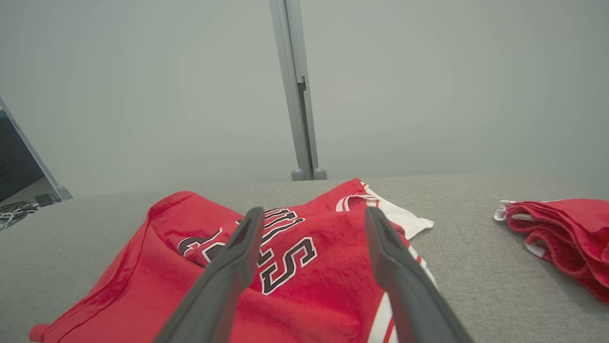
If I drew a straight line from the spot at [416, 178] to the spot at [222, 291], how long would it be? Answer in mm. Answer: 410 millimetres
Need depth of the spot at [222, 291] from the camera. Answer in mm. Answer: 65 millimetres
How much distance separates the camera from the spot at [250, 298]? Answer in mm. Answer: 202 millimetres
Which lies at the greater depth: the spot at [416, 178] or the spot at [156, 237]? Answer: the spot at [416, 178]
